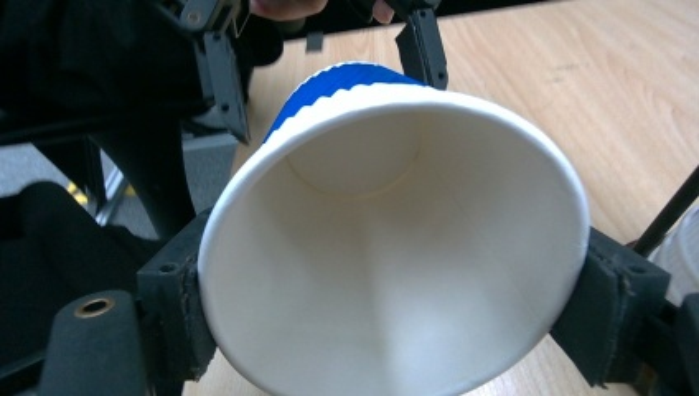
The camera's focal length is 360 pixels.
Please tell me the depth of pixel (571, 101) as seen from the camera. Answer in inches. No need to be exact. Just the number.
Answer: 12
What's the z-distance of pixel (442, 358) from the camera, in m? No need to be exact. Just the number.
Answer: 0.09
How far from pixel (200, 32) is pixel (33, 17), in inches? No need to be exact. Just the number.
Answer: 10
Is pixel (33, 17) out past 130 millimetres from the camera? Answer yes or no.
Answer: Yes.
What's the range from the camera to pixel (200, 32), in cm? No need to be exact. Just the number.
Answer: 14
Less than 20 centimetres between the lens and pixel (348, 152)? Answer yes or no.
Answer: Yes.
